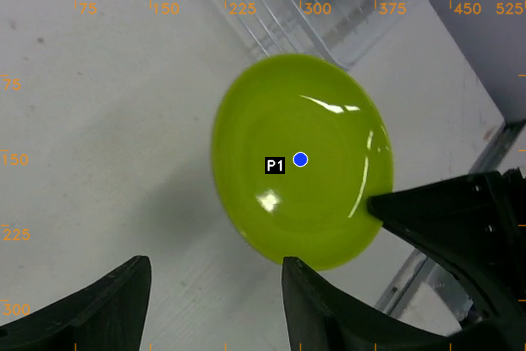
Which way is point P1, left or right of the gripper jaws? Right
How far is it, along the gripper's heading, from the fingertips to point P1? Around 4.9 inches
